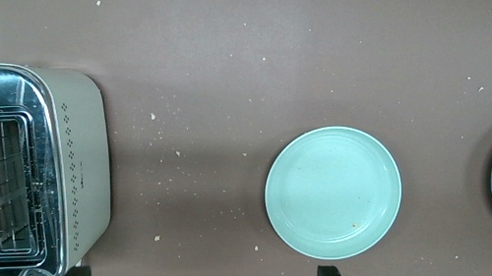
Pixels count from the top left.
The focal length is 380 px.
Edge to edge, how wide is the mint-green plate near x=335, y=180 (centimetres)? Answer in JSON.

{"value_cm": 19.8}

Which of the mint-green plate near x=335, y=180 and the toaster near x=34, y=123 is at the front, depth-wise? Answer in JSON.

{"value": "toaster"}

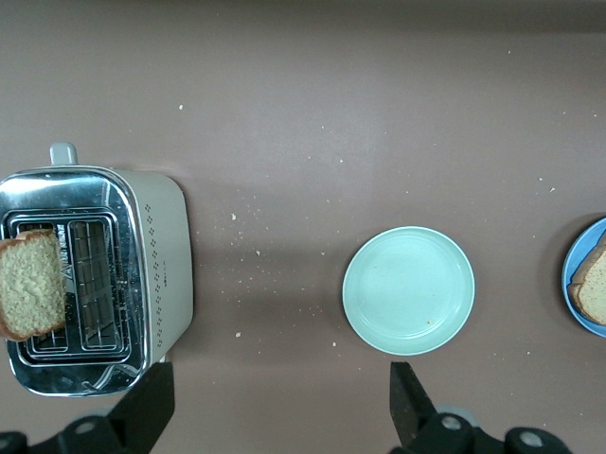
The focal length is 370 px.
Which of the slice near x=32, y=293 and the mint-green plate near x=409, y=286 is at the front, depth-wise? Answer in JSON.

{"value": "slice"}

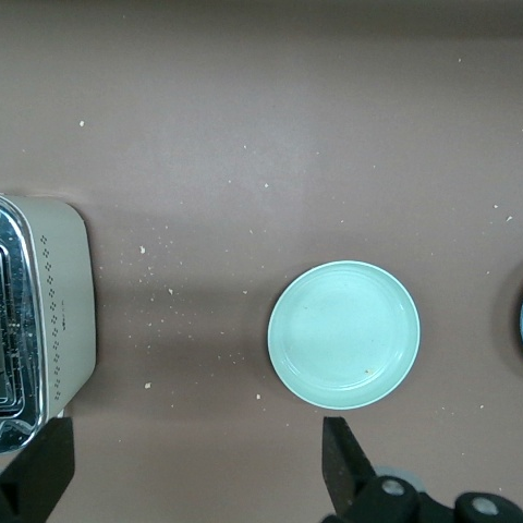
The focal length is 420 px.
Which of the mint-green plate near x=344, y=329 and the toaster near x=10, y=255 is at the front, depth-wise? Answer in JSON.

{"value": "toaster"}

